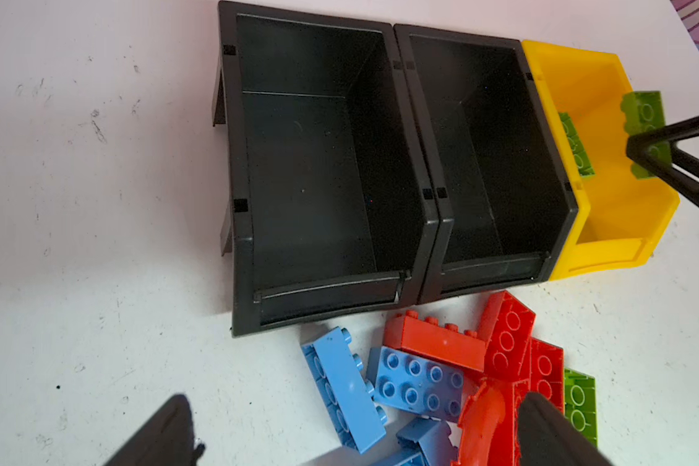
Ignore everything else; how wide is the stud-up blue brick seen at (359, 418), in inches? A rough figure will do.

1

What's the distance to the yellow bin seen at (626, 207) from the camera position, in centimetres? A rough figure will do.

39

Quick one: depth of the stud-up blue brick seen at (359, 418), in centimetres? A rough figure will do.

25

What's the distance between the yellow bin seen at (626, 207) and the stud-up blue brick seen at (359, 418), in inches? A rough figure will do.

12

